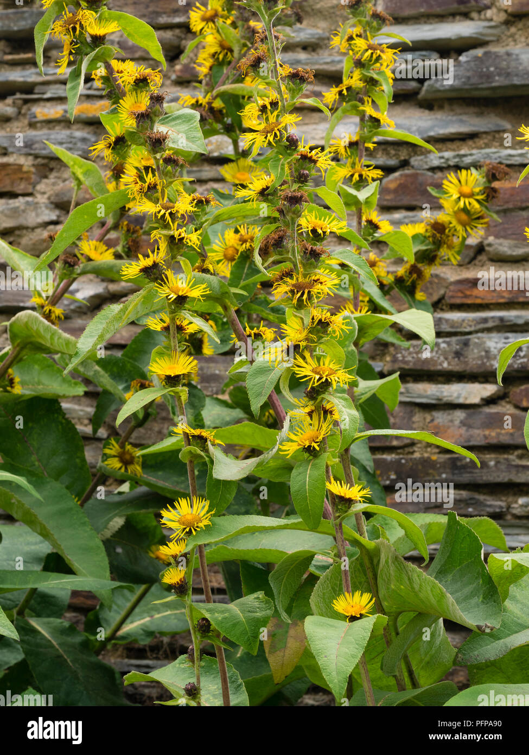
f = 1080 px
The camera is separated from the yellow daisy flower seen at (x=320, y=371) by 1.3 m.
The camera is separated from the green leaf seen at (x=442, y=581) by 1.4 m.
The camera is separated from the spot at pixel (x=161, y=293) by 1.3 m.
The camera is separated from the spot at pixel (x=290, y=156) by 1.4 m.
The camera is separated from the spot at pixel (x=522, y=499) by 2.0 m.
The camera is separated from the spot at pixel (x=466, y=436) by 2.0 m.
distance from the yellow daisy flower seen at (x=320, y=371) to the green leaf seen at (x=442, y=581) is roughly 0.3 m
